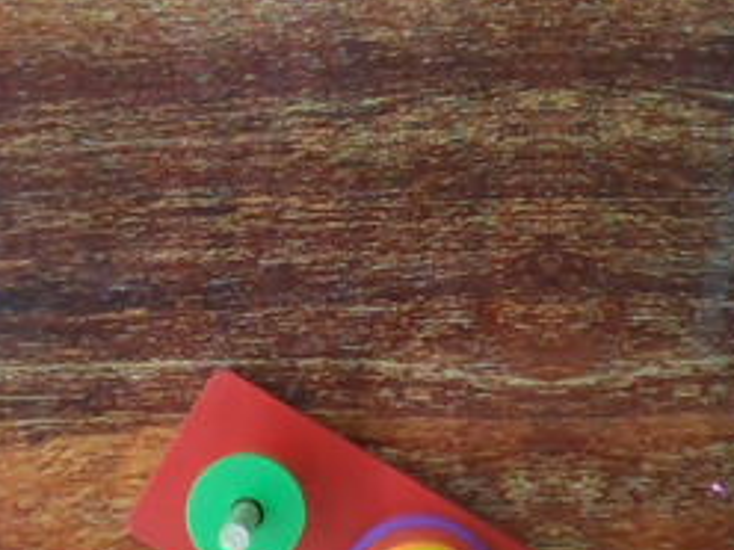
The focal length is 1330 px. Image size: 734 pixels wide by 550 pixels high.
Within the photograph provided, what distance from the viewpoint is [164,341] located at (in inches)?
16.30

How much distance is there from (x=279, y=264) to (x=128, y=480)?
8.2cm

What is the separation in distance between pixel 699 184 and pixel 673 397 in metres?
0.067

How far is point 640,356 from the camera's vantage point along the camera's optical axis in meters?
0.418

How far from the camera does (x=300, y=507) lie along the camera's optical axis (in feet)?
1.220

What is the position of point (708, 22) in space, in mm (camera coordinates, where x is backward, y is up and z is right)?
(-422, 79, 107)

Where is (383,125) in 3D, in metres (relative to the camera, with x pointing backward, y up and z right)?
(-0.418, 0.047, 0.005)

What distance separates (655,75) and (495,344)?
9.8 cm

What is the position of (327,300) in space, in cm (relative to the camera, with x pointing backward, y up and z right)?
(-41.6, -0.8, -1.2)

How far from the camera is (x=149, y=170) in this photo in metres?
0.416

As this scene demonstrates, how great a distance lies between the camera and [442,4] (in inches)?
16.54

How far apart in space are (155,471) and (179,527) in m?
0.019

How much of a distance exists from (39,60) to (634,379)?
21.0 centimetres

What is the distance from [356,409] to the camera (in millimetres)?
415

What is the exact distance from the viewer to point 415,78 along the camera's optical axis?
0.419m

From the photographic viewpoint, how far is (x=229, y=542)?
1.122ft

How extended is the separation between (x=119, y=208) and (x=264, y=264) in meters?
0.048

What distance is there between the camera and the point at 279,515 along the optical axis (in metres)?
0.372
